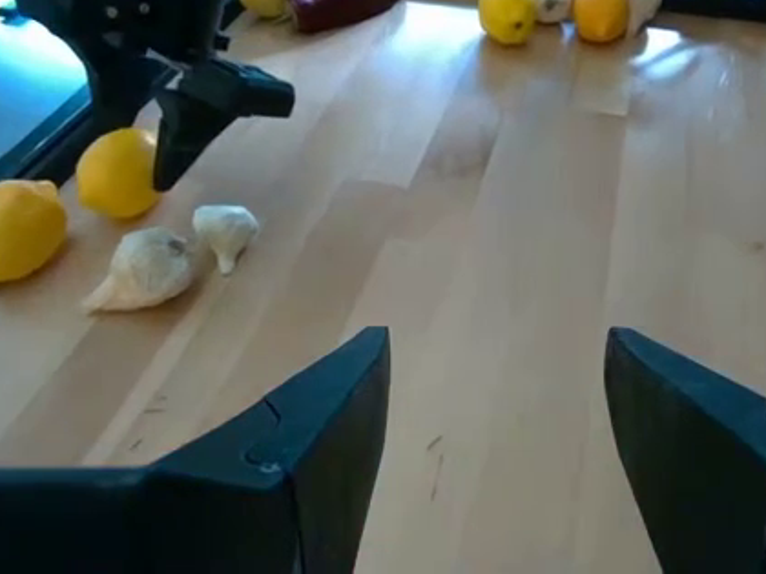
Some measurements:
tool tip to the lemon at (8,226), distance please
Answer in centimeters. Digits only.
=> 35.0
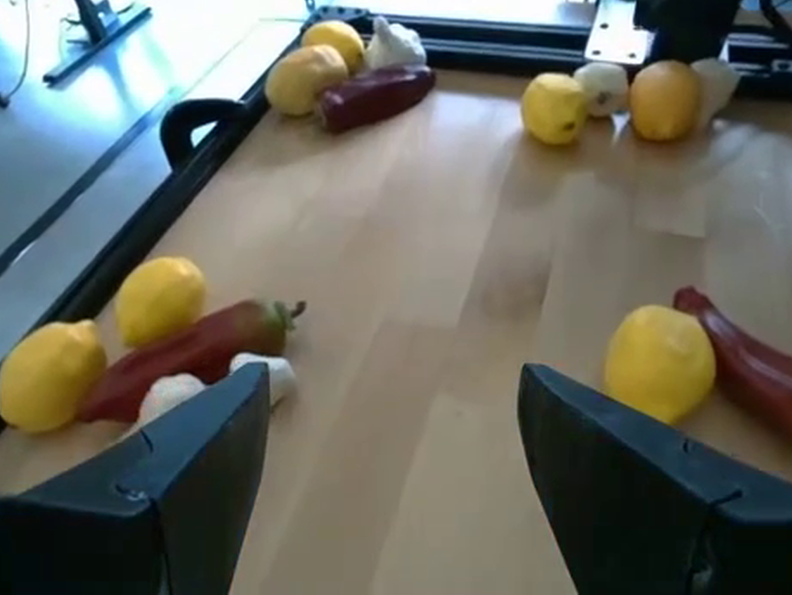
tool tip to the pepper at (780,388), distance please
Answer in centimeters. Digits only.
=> 26.1
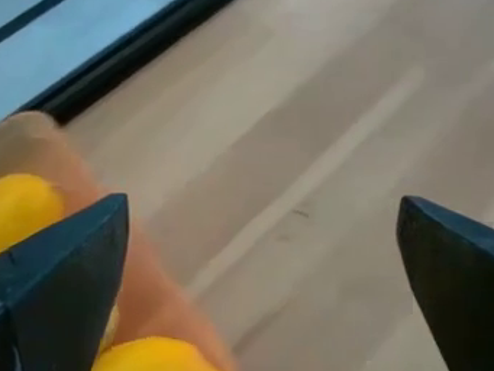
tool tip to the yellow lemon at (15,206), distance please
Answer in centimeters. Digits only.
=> 18.2
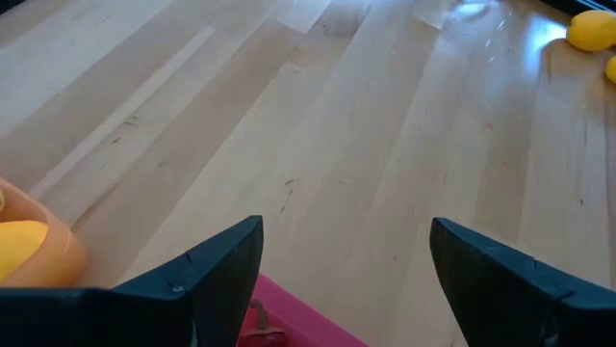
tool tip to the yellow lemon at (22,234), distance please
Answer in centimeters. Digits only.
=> 17.6
